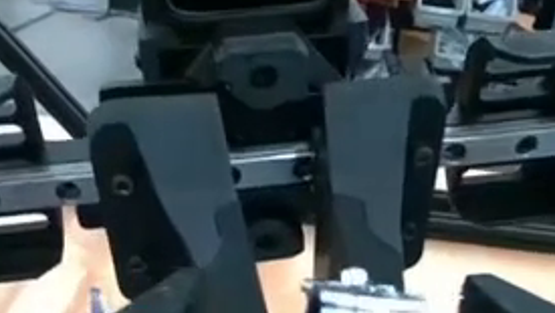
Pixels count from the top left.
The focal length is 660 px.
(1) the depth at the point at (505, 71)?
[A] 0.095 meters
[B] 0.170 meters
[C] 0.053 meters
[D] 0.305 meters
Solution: [B] 0.170 meters
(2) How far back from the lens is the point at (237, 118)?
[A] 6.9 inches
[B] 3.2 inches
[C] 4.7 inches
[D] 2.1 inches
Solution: [A] 6.9 inches
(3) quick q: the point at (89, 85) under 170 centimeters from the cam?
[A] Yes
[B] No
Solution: [B] No
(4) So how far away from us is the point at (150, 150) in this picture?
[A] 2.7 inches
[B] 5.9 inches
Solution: [B] 5.9 inches
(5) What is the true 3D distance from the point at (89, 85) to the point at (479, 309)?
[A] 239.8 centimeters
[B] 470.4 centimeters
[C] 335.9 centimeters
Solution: [C] 335.9 centimeters
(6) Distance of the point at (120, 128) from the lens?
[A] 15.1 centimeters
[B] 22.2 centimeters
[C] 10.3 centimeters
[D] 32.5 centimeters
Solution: [A] 15.1 centimeters
